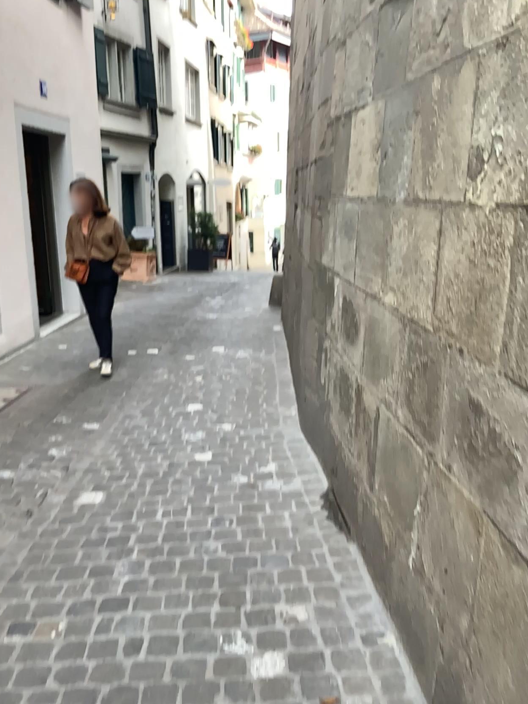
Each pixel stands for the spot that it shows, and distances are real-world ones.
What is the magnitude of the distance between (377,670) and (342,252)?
1767 millimetres

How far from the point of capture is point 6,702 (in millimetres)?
1931

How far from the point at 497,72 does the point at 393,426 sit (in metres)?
1.17

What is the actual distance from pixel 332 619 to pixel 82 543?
113 centimetres

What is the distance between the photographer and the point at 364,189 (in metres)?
2.65

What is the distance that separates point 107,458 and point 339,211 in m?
1.83

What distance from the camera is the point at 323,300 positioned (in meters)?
3.70

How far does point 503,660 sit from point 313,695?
69 centimetres

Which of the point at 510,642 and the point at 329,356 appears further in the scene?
the point at 329,356

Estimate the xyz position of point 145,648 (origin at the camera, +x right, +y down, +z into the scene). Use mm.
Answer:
(-374, 940, 2141)

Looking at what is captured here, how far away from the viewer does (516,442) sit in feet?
4.57

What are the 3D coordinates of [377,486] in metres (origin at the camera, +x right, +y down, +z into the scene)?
(0.41, 0.49, 2.47)

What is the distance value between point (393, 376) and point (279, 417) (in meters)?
2.17

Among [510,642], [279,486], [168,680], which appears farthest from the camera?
[279,486]

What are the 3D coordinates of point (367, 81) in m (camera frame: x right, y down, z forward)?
(0.40, -1.04, 2.61)

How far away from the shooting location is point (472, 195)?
5.27 ft

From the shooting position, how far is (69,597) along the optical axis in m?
2.44

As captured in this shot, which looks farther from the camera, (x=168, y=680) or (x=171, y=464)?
(x=171, y=464)

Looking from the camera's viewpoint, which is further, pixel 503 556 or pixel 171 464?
pixel 171 464

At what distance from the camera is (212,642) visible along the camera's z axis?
217cm

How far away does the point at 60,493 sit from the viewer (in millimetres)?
3279

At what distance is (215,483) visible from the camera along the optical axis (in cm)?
335

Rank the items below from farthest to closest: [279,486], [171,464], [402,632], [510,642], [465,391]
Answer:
[171,464]
[279,486]
[402,632]
[465,391]
[510,642]
